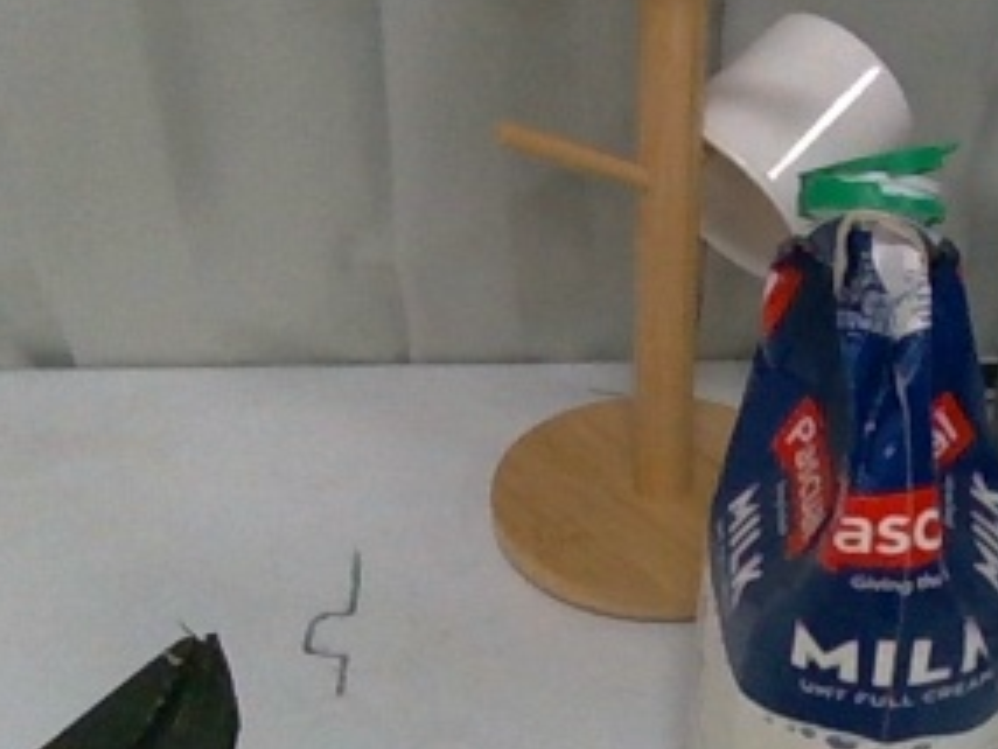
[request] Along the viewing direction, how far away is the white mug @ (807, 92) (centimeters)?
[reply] Approximately 46.1 centimetres.
